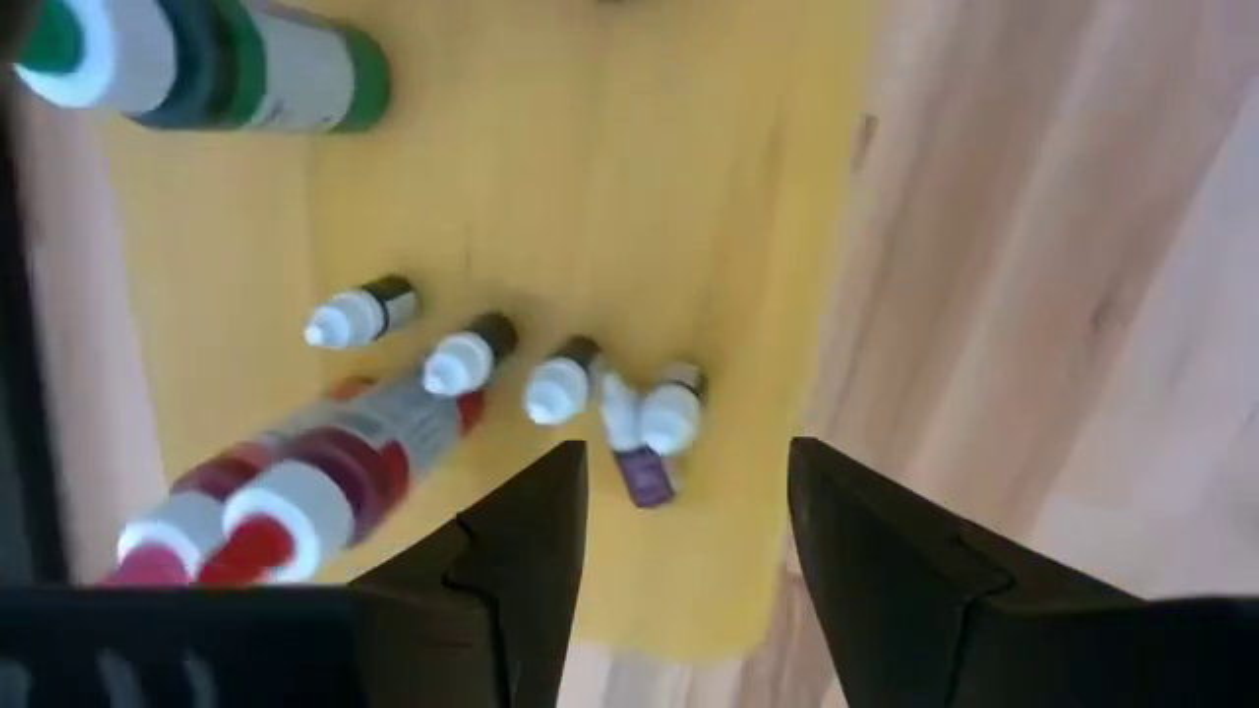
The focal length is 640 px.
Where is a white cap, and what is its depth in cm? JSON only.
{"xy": [290, 494], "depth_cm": 15.7}
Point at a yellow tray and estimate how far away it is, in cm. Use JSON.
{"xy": [593, 179], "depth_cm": 20.6}
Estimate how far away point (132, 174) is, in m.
0.23
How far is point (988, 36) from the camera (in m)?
0.17
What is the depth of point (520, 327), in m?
0.23
